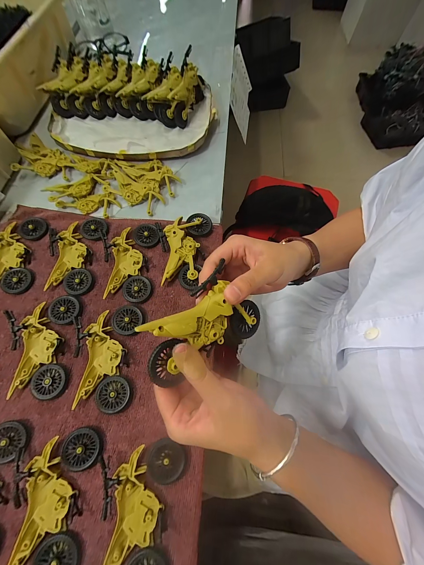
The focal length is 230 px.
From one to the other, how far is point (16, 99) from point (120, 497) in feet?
2.003

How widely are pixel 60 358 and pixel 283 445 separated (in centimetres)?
25.7

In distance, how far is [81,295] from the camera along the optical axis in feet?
0.984

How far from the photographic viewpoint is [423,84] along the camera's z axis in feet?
4.658

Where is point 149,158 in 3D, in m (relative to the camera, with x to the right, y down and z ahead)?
(-0.107, -0.214, 0.389)

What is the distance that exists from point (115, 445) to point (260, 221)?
60.9 cm

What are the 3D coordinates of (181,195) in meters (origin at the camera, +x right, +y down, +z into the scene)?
(-0.051, -0.145, 0.377)

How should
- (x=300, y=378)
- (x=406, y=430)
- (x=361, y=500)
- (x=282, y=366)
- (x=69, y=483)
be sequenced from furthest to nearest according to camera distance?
(x=282, y=366), (x=300, y=378), (x=69, y=483), (x=361, y=500), (x=406, y=430)

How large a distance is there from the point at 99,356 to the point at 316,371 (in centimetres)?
28.5

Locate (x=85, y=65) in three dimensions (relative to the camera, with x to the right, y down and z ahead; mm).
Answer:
(-232, -398, 414)

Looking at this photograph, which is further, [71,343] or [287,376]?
[287,376]

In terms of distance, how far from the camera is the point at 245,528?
42.7cm

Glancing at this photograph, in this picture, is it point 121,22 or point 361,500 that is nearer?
point 361,500

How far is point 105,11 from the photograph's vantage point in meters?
0.479

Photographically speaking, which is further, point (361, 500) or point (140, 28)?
point (140, 28)

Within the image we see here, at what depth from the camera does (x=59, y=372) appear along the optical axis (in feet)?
0.861

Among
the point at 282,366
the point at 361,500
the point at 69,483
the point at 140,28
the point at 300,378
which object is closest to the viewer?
the point at 361,500

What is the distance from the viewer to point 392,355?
173 mm

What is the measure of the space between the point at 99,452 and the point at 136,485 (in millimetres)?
49

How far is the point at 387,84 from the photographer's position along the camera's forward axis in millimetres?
1506

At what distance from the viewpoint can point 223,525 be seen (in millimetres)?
428

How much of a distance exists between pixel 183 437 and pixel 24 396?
0.661 feet

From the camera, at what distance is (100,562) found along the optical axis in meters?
0.202
